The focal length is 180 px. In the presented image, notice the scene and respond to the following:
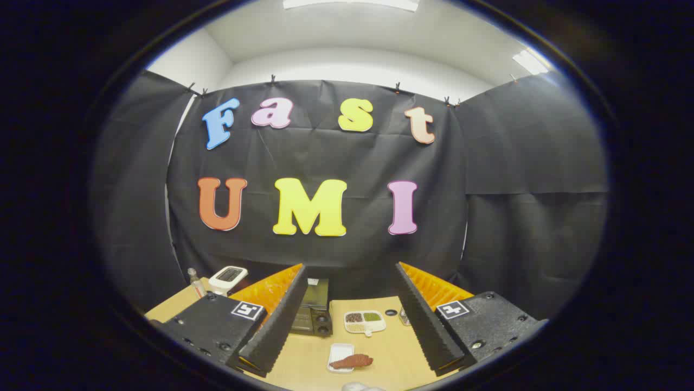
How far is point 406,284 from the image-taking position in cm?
10.7

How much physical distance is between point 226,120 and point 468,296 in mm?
1229

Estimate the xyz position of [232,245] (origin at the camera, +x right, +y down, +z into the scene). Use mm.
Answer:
(-615, 280, 714)

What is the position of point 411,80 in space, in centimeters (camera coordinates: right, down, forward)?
(43.2, -97.5, 92.0)

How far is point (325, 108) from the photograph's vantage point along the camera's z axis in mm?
842

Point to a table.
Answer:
(309, 359)

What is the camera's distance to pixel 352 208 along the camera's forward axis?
84.7 cm

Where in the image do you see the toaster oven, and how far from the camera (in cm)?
(314, 312), 39.2 cm

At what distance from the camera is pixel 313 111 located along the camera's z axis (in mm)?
834

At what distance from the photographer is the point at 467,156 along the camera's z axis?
2.953 feet

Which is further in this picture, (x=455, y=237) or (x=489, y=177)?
(x=455, y=237)

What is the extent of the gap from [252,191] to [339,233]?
493mm

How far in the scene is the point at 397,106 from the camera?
91.4cm

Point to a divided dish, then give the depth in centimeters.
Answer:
[365, 321], 53.2 centimeters

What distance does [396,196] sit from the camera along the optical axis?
2.821 feet

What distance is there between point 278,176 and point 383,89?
894 millimetres

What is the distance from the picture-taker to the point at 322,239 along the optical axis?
0.812 m

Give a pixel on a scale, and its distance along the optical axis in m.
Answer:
[228,277], 0.536 m

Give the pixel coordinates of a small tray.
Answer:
[340, 353]

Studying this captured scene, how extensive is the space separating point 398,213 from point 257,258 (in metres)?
0.760

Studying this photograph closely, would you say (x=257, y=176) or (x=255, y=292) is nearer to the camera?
(x=255, y=292)

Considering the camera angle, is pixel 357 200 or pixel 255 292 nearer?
pixel 255 292
